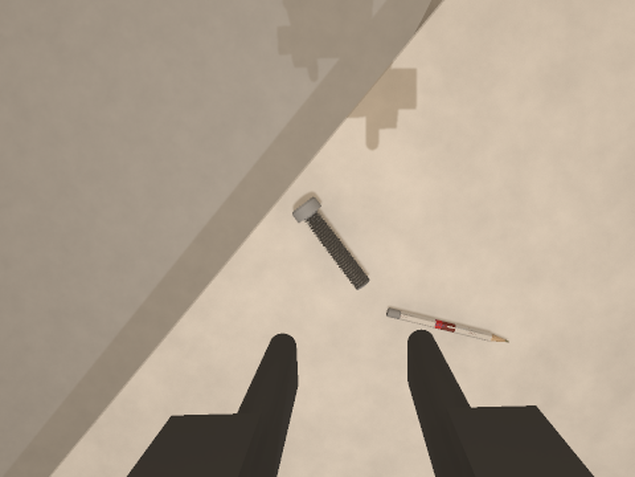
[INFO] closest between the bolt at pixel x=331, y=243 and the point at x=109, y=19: bolt at pixel x=331, y=243
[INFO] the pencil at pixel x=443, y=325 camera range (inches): 18.0
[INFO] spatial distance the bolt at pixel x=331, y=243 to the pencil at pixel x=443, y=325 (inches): 6.3
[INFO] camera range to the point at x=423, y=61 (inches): 16.5
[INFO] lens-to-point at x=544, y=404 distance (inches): 18.7
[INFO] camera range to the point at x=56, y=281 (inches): 49.9
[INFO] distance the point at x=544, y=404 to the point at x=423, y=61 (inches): 16.6
